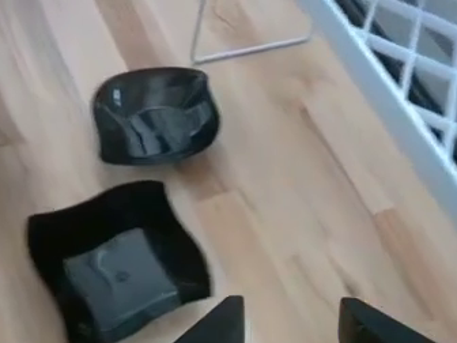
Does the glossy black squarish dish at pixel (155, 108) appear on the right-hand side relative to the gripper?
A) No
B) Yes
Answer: A
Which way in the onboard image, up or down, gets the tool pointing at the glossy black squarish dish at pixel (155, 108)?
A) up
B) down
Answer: A
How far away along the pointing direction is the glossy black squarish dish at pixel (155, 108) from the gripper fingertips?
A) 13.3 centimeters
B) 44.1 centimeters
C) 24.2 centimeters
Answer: C
